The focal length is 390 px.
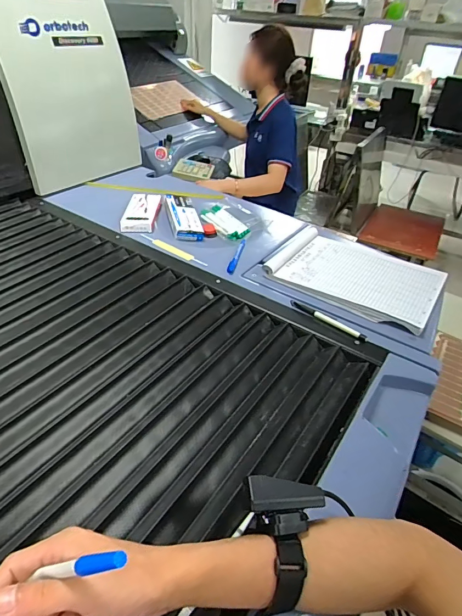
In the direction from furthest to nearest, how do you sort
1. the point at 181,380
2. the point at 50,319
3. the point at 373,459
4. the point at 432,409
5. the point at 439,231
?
the point at 439,231
the point at 432,409
the point at 50,319
the point at 181,380
the point at 373,459

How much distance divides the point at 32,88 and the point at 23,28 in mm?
122

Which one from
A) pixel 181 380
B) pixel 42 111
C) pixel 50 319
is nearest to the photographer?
pixel 181 380

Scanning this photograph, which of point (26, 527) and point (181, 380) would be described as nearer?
point (26, 527)

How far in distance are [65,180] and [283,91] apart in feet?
3.555

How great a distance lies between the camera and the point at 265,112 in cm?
174.1

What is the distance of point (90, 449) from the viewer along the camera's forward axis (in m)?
0.470

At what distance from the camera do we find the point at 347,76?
7.879 ft

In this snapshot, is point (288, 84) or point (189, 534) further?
point (288, 84)

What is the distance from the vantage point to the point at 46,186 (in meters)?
1.066

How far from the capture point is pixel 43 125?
39.87 inches

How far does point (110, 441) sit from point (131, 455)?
0.109ft

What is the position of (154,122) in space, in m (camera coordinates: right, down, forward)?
(-0.391, -0.950, 1.997)

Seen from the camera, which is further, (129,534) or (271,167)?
(271,167)

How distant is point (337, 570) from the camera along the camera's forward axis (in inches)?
12.97

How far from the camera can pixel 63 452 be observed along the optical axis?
47.5 centimetres

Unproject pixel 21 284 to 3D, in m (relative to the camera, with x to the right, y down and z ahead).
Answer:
(-0.403, -0.046, 0.751)

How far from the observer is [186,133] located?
206.8 centimetres

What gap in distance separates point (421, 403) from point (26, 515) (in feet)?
1.776

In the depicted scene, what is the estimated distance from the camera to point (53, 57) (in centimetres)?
96.5

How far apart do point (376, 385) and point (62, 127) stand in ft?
3.289

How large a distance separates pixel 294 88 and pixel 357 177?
84.3 centimetres

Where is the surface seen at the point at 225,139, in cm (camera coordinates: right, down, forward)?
(-3.3, -95.5, 221.0)
